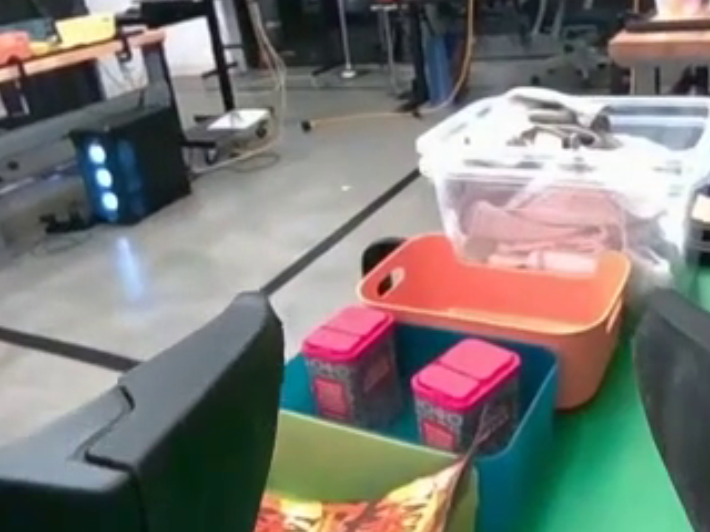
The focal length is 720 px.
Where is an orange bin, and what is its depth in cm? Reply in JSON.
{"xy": [549, 309], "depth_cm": 64.5}
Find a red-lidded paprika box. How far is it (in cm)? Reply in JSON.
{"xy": [347, 351], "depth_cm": 50.8}
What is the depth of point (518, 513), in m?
0.448
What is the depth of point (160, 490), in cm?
6.2
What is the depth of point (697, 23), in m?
2.079
